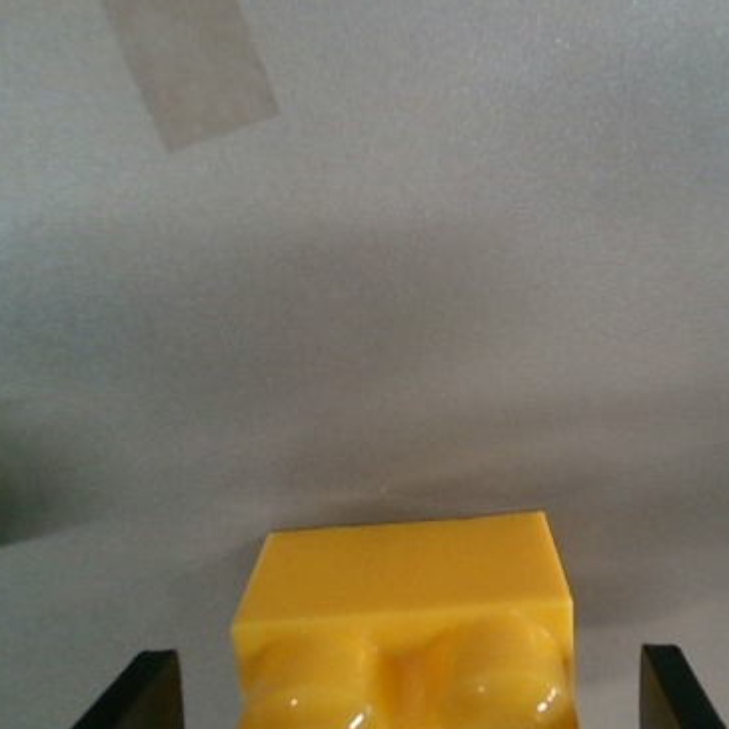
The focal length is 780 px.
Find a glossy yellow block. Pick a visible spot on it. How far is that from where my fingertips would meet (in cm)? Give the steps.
Where the fingertips would meet: at (414, 662), depth ≈ 16.4 cm
Glossy yellow block: at (420, 636), depth ≈ 14.2 cm
Ahead = object depth - fingertip depth = 14.2 - 16.4 = -2.2 cm
Right of the fingertips ≈ 0.2 cm
Down from the fingertips ≈ -1.3 cm
Distance = sqrt(ahead^2 + right^2 + down^2) = sqrt((-2.2)^2 + 0.2^2 + (-1.3)^2) = 2.6 cm
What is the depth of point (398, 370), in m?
0.16
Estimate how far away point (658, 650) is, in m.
0.14
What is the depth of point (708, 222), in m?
0.16
